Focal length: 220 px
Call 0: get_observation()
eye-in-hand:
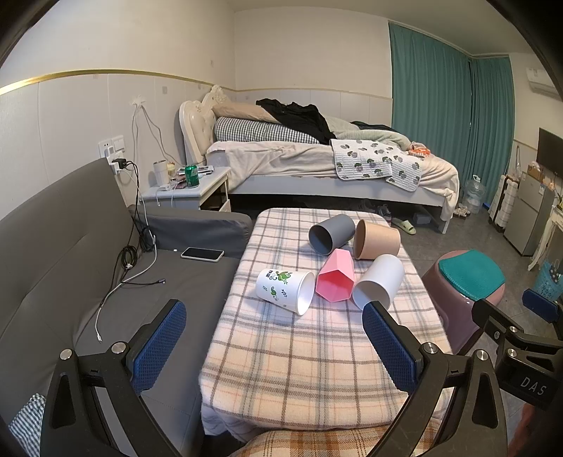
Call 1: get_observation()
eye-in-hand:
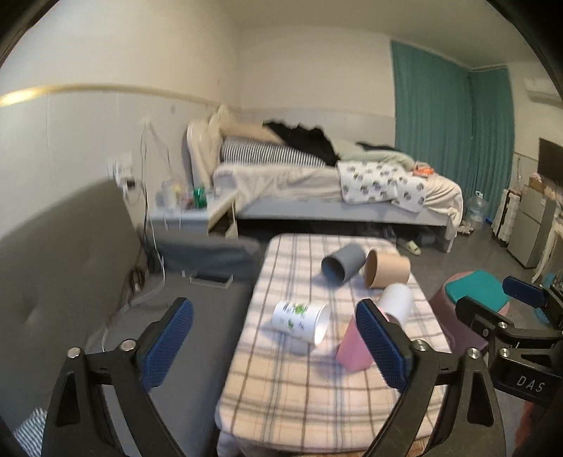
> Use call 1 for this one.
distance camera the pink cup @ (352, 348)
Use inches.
The range from the camera to the pink cup @ (352, 348) is 10.6 inches.
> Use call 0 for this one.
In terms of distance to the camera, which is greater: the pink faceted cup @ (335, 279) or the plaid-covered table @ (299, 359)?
Between the pink faceted cup @ (335, 279) and the plaid-covered table @ (299, 359), the one lying at greater depth is the pink faceted cup.
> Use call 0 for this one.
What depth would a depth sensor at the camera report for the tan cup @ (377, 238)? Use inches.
The tan cup @ (377, 238) appears at a camera distance of 16.0 inches.
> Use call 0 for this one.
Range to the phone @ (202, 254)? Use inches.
The estimated depth of the phone @ (202, 254) from the camera is 31.7 inches.
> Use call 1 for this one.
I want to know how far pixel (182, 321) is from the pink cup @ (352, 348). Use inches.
As the crow flies, pixel (182, 321) to the pink cup @ (352, 348) is 10.3 inches.
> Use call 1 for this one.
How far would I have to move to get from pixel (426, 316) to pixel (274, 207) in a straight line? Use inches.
As the crow flies, pixel (426, 316) to pixel (274, 207) is 48.6 inches.
